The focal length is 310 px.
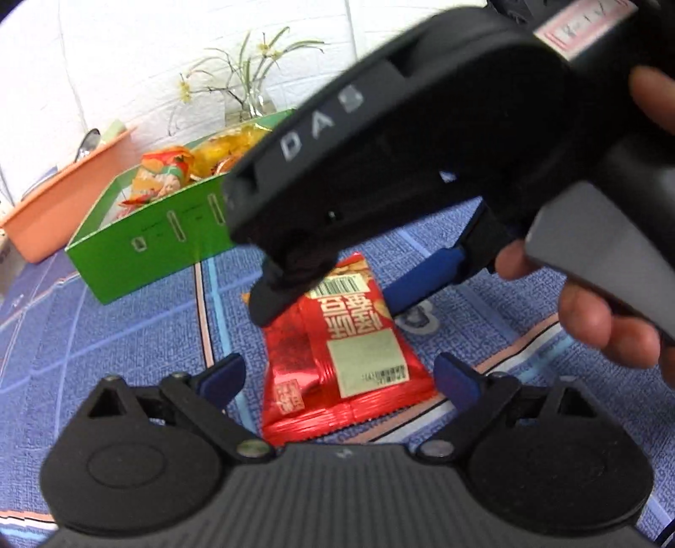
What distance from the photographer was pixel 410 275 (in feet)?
0.524

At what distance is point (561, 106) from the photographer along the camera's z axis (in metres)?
0.050

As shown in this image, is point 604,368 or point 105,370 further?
point 105,370

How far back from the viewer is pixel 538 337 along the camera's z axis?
0.503ft

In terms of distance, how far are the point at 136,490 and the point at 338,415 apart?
0.343ft

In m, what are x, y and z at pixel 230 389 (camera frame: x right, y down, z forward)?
(-0.049, 0.046, 0.119)

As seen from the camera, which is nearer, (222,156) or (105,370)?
(105,370)

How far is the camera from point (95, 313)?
0.225 meters

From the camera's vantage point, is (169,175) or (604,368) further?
(169,175)

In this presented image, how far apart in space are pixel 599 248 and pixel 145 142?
766 millimetres

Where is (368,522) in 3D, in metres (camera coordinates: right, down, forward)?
(0.003, 0.040, 0.040)

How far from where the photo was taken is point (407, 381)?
0.457ft

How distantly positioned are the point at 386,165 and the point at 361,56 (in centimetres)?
76.9

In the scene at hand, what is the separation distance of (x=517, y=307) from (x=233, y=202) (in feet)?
0.560

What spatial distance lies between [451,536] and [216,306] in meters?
0.208

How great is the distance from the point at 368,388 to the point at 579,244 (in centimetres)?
10.6

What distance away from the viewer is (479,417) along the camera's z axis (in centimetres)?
7.0

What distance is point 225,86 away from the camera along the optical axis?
53.1cm

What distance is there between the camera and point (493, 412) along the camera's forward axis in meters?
0.071

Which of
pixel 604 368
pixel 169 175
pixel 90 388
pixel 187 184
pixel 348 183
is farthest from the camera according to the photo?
pixel 187 184

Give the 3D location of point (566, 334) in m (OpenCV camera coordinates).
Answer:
(0.128, 0.032, 0.151)

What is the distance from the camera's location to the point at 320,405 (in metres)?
0.134

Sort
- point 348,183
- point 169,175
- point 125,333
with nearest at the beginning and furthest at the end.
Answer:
point 348,183 < point 125,333 < point 169,175
